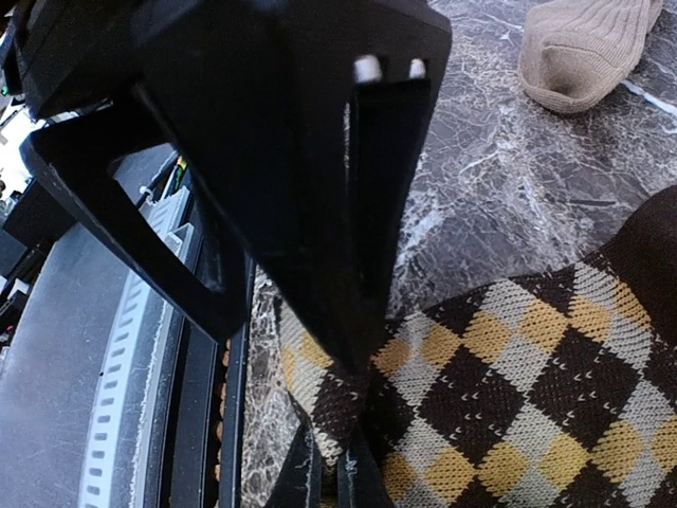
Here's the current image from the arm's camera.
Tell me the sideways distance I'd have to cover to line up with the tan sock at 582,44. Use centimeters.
10.1 centimetres to the right
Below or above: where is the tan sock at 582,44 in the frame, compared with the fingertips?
above
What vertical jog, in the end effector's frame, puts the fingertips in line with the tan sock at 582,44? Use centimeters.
11.8 centimetres up
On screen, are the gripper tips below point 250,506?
no
